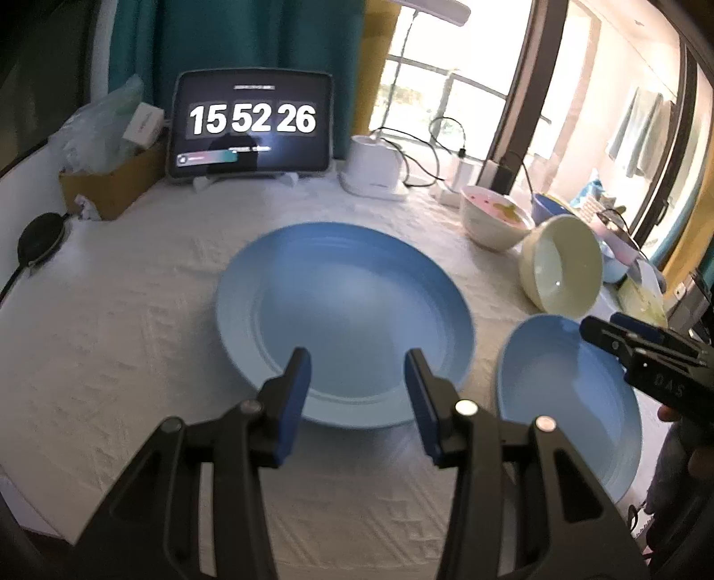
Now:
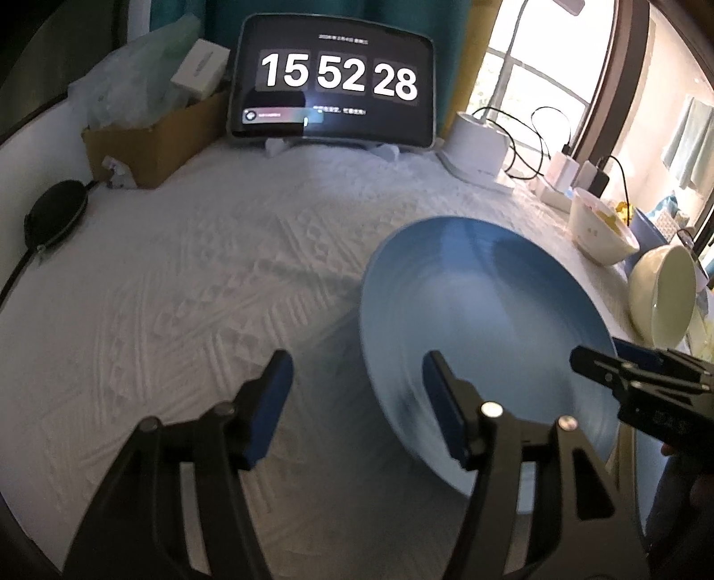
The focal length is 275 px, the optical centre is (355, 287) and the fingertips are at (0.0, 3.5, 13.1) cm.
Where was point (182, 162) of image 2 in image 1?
[133, 199]
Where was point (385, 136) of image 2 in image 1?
[288, 165]
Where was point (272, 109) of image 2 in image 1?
[198, 153]
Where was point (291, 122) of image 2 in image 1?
[212, 162]
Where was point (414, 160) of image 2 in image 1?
[311, 183]
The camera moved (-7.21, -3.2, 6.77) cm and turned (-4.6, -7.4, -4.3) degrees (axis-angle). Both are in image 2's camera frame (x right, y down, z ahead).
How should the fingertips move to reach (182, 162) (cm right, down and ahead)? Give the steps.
Match in image 1: (133, 199)
Lens distortion: too large to triangulate
Depth by eye: about 22.1 cm
Right of the camera: about -18.0 cm
Down from the camera: about -13.1 cm
From the fingertips = (right, down, depth) - fingertips = (-18.0, -13.1, 22.1) - (0.0, 3.5, 13.1) = (-18.0, -16.6, 9.0) cm
Between the fingers? no
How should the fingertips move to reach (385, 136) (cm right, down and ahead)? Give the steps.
Match in image 1: (288, 165)
Lens distortion: too large to triangulate
Depth by eye: about 28.3 cm
Right of the camera: about 3.5 cm
Down from the camera: about -17.6 cm
From the fingertips = (right, down, depth) - fingertips = (3.5, -17.6, 28.3) - (0.0, 3.5, 13.1) = (3.5, -21.1, 15.2) cm
Between the fingers? no
